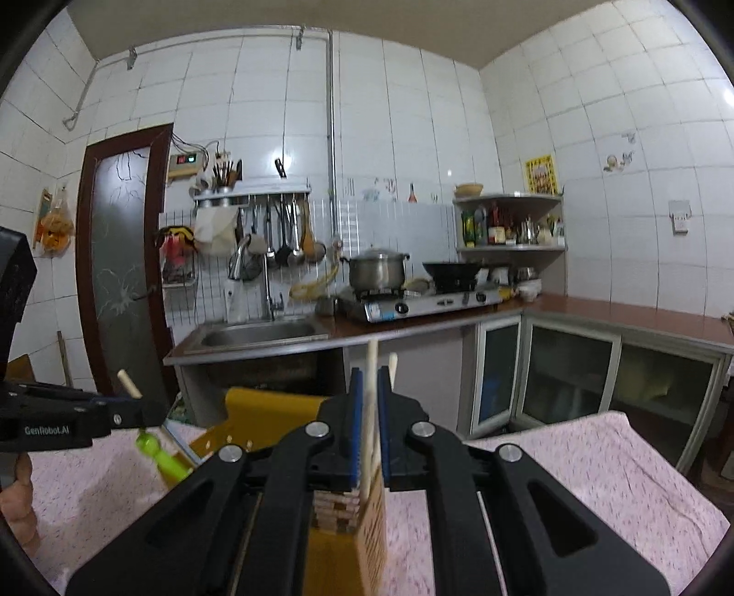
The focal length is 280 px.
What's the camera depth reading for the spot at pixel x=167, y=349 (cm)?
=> 119.9
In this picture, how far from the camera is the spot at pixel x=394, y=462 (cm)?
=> 6.9
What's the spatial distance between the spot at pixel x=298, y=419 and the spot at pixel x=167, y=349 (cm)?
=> 144.2
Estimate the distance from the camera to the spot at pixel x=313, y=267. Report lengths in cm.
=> 140.9
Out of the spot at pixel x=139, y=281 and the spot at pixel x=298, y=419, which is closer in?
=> spot at pixel x=298, y=419
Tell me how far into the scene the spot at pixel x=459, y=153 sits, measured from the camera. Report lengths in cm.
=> 170.7
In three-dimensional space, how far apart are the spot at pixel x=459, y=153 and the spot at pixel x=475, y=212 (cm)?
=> 46.5
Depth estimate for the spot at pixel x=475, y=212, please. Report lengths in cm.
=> 165.8
